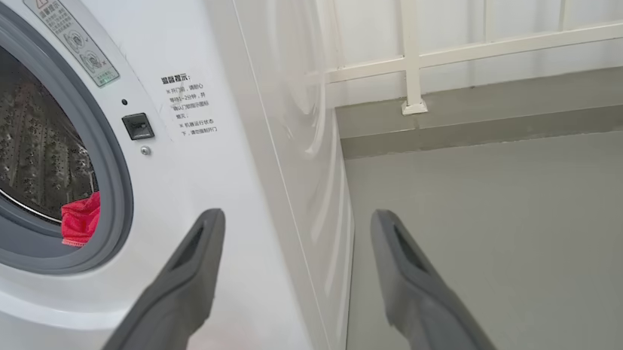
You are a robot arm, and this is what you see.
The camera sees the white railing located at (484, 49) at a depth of 997 millimeters.
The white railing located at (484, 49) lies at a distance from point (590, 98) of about 319 millimeters.
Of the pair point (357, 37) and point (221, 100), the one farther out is point (357, 37).
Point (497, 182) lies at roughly 898 millimeters from the camera.
